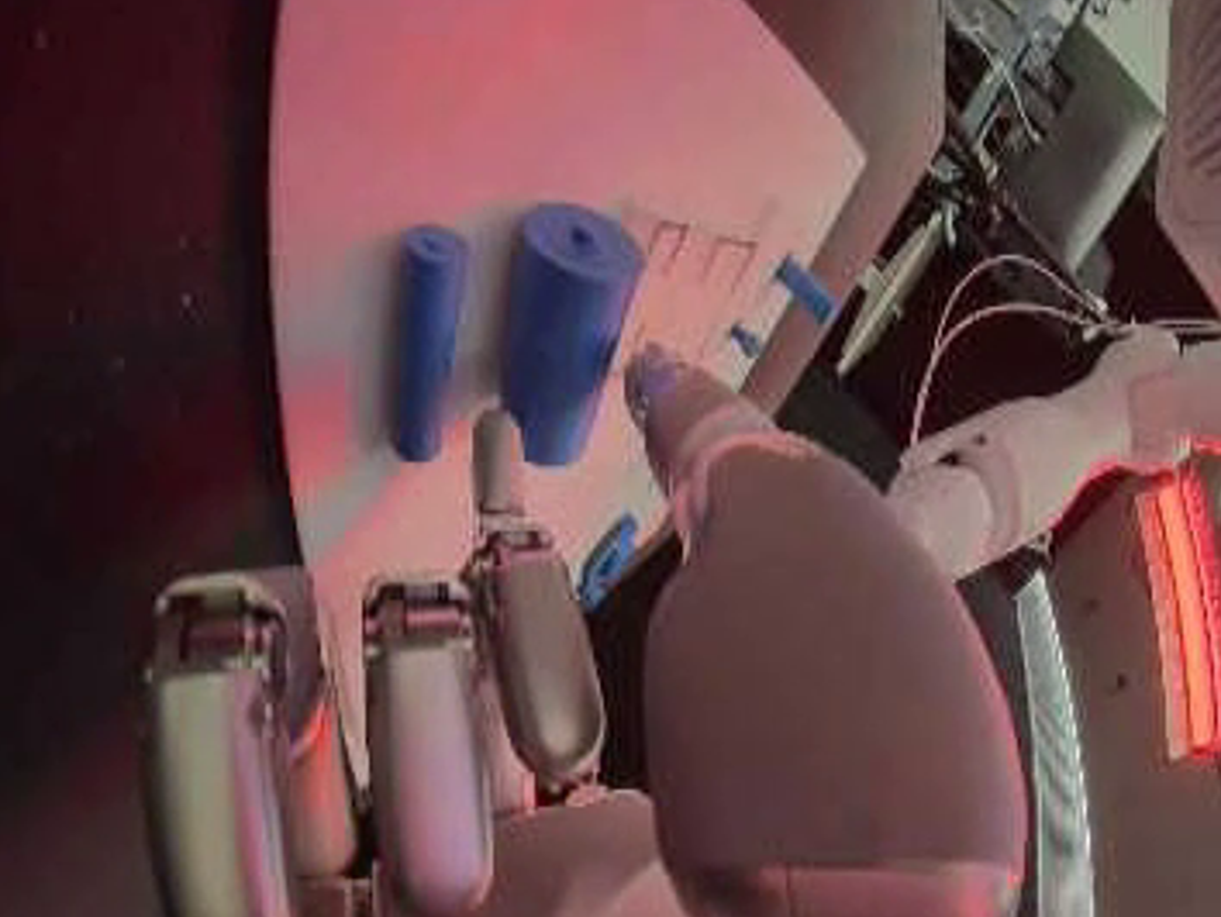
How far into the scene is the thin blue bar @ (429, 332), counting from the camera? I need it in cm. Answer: 9.3 cm
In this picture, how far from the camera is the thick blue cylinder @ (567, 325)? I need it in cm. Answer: 10.7 cm
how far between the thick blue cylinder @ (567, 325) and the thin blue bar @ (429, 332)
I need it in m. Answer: 0.033 m
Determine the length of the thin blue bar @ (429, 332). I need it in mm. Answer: 47 mm
